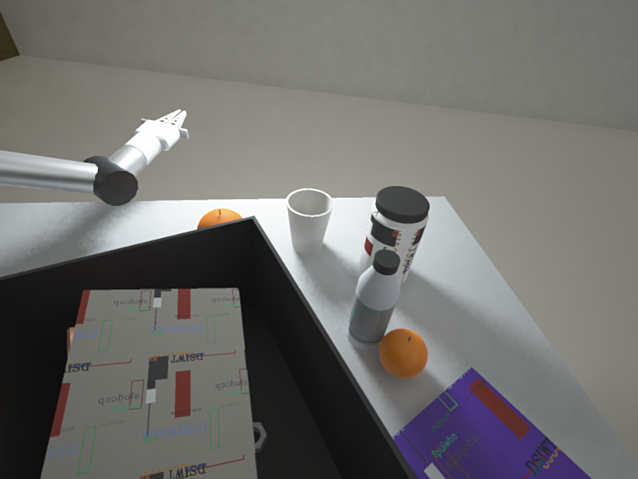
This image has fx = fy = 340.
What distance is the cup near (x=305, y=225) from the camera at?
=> The cup near (x=305, y=225) has a depth from the camera of 55.1 centimeters.
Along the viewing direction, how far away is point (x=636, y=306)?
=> Relative to the camera, point (x=636, y=306) sits at a depth of 153.6 centimeters.
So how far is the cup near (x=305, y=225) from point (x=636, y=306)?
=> Measured in 3D, the distance from the cup near (x=305, y=225) to point (x=636, y=306) is 179.2 centimeters.
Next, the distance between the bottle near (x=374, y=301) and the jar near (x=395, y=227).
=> The straight-line distance between the bottle near (x=374, y=301) and the jar near (x=395, y=227) is 12.3 centimeters.
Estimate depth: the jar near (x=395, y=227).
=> Looking through the camera, the jar near (x=395, y=227) is about 47.3 centimeters away.
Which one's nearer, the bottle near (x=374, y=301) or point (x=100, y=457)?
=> Comparing the bottle near (x=374, y=301) with point (x=100, y=457), the nearer to the camera is point (x=100, y=457).
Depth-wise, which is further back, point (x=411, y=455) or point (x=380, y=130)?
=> From the camera's viewpoint, the farther of point (x=411, y=455) and point (x=380, y=130) is point (x=380, y=130).
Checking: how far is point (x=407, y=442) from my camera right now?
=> From the viewpoint of this photo, point (x=407, y=442) is 37.9 centimeters away.
